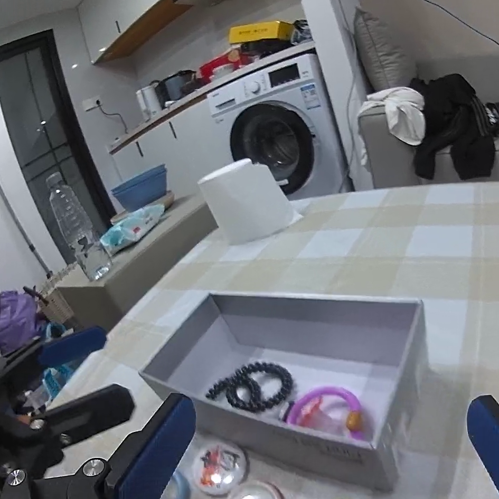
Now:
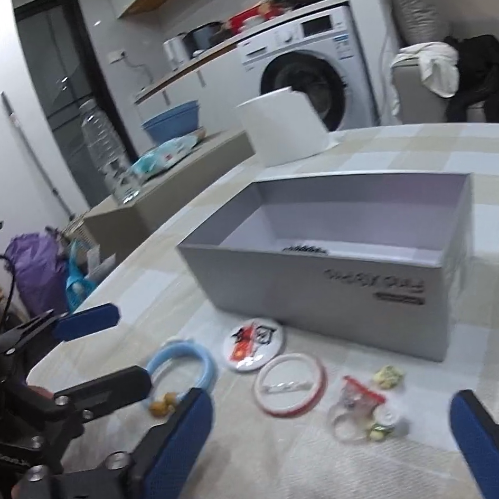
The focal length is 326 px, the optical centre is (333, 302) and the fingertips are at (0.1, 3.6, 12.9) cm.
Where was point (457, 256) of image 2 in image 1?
[405, 397]
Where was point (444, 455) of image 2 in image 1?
out of view
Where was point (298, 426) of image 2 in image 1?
out of view
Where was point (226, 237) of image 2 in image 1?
[184, 358]
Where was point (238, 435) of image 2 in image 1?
out of view
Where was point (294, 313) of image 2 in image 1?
[254, 442]
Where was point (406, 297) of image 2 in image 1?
[348, 458]
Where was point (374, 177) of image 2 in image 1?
[327, 302]
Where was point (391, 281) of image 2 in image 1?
[333, 448]
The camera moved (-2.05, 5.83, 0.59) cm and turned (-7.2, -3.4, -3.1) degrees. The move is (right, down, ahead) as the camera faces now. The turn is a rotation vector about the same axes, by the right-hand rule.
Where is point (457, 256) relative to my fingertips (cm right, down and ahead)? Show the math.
In image 1: (405, 397)
Lens distortion: too large to triangulate
Depth ≈ 15.4 cm
Right of the camera ≈ 6.2 cm
Down from the camera ≈ -2.3 cm
Offset = (right, down, depth) − fingertips = (6.2, -2.3, 15.4) − (0.1, 3.6, 12.9) = (6.1, -5.9, 2.5) cm
Would the fingertips close on that exact spot? no
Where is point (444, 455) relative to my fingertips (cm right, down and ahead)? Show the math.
In image 1: out of view, so can't triangulate
Depth ≈ 12.9 cm
Right of the camera ≈ 5.0 cm
Down from the camera ≈ 6.9 cm
Offset = (right, down, depth) − fingertips = (5.0, 6.9, 12.9) − (0.1, 3.6, 12.9) = (4.9, 3.3, 0.0) cm
Would the fingertips close on that exact spot? no
